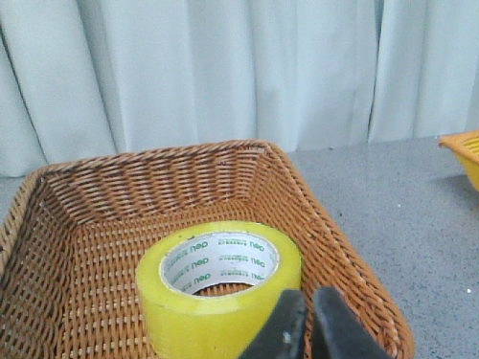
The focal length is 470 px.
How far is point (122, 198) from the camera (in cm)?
47.6
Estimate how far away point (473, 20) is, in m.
0.655
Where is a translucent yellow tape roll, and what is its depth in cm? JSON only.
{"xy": [198, 334], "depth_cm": 28.5}
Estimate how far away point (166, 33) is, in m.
0.545
